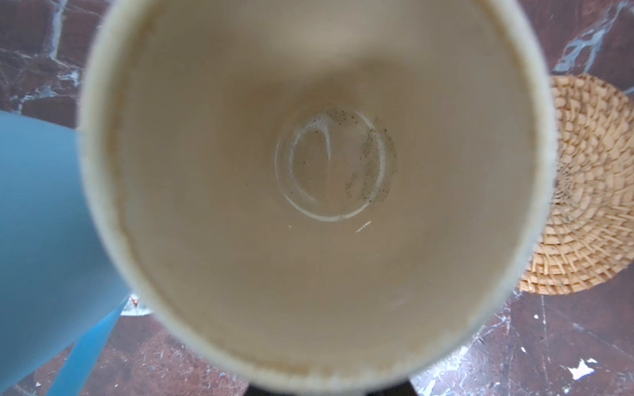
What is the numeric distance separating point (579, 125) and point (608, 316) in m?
0.099

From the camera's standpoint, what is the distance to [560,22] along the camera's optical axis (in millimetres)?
123

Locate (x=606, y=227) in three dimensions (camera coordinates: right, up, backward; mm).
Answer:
(150, -14, -126)

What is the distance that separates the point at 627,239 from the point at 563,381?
0.080 m

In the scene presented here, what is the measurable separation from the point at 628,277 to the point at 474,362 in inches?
3.65

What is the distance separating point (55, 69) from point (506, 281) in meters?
0.225

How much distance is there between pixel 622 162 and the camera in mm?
122

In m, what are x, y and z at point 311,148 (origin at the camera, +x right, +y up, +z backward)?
(-0.002, 0.024, -0.129)

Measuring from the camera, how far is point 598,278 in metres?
0.128

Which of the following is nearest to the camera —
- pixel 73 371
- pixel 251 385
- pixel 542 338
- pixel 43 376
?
pixel 251 385

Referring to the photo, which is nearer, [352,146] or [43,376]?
[352,146]

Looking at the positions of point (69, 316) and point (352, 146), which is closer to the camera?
point (69, 316)

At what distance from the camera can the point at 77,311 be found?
0.081 meters

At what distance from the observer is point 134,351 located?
0.162 meters

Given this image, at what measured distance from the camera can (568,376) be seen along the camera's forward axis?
139 millimetres

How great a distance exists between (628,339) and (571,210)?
7.6 cm

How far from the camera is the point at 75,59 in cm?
14.8

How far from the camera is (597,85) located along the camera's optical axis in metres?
0.120

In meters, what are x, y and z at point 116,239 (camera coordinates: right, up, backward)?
(-0.037, -0.007, -0.050)

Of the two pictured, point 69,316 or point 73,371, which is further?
point 73,371

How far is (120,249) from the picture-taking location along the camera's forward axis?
1.98 inches

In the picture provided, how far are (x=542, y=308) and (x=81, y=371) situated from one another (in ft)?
0.729

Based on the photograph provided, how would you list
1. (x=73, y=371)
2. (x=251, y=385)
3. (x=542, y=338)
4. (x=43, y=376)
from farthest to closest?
(x=43, y=376), (x=542, y=338), (x=73, y=371), (x=251, y=385)
